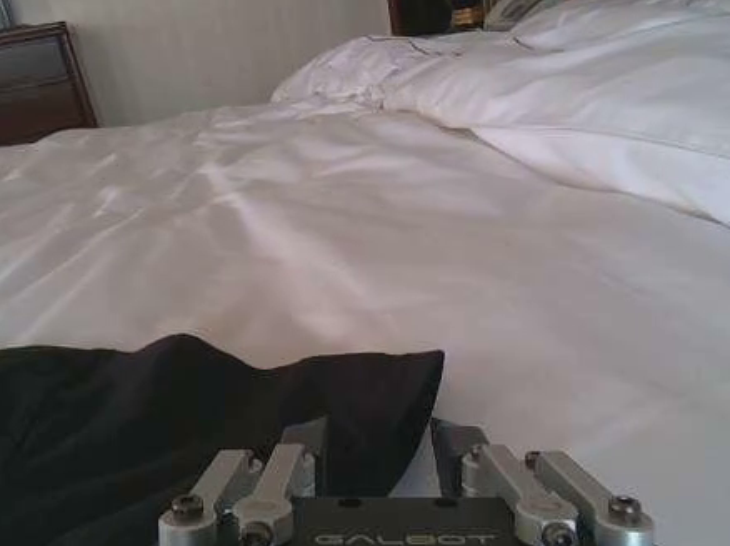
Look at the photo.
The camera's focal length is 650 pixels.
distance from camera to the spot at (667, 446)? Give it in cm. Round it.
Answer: 21 centimetres
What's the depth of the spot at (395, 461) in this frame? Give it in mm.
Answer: 226 millimetres
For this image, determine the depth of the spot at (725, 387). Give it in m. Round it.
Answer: 0.23 metres
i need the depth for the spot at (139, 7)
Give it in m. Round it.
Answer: 3.03 metres
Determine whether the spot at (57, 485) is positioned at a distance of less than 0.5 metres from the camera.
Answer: yes
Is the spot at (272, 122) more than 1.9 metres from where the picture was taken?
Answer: no
